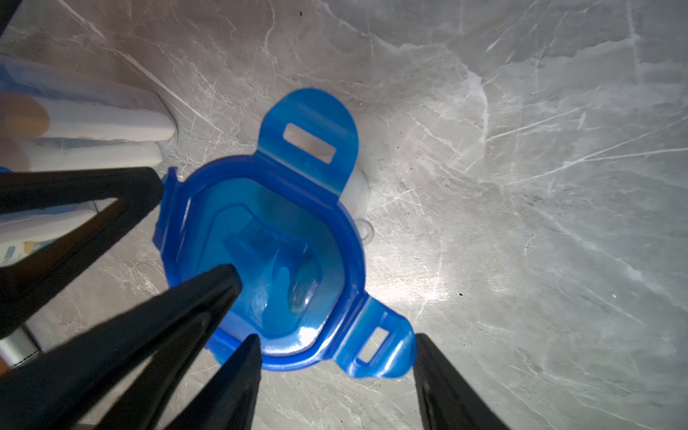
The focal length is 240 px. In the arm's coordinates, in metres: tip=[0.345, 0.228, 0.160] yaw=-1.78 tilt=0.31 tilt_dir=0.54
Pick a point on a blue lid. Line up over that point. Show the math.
Blue lid: at (256, 214)
Going straight down, the gripper lands at: (339, 342)
Gap right in the image ≈ -0.033 m
Gap up in the image ≈ 0.048 m
Image right, in the arm's axes = (cos(yaw), sin(yaw)) = (cos(-1.78), sin(-1.78)) = (-0.208, -0.978)
Image up, in the arm's axes = (-sin(yaw), cos(yaw)) = (0.978, -0.208)
Move = gap right × image right + gap up × image up = -0.033 × (-0.208, -0.978) + 0.048 × (0.978, -0.208) = (0.054, 0.022) m
New position = tip + move = (0.345, 0.228) + (0.054, 0.022) = (0.399, 0.250) m
Distance to move = √(0.054² + 0.022²) = 0.058 m
Lined up already (within 0.02 m)? 0.058 ≥ 0.02, so no
